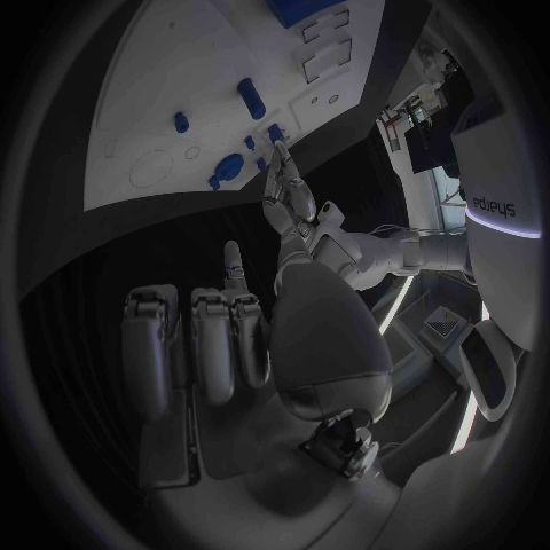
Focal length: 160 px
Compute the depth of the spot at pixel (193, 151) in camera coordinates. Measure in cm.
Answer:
18.1 centimeters
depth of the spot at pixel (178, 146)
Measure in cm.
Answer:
15.3 centimeters
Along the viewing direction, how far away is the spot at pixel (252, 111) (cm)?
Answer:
12.0 centimeters
